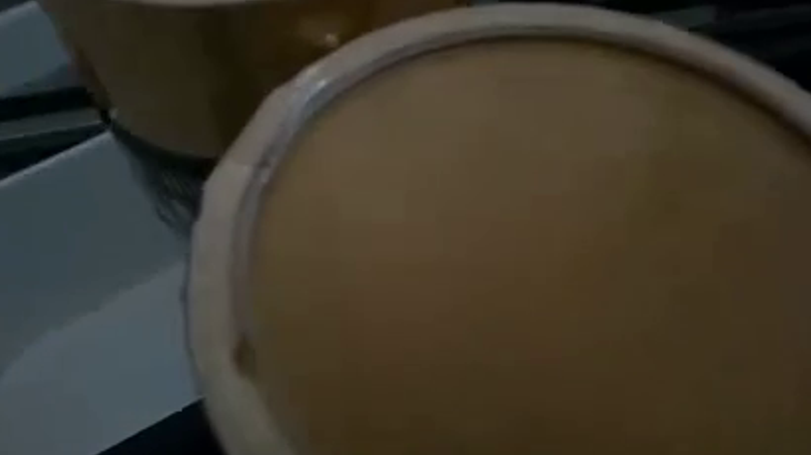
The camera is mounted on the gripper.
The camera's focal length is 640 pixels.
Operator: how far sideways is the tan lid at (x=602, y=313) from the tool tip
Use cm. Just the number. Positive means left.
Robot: -1.1
